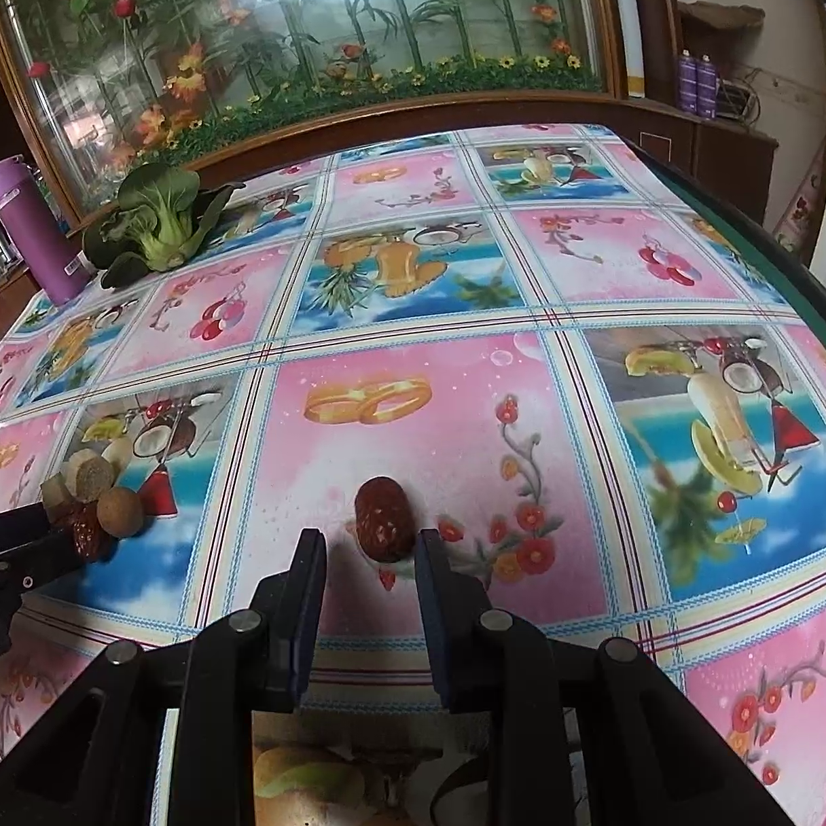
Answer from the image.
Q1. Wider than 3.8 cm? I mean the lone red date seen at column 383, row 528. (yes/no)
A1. No.

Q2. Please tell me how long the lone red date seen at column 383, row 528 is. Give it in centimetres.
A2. ~2.8 cm.

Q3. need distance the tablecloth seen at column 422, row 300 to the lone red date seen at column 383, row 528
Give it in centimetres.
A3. ~13.4 cm.

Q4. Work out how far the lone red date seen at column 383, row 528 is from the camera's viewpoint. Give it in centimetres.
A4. ~12.1 cm.

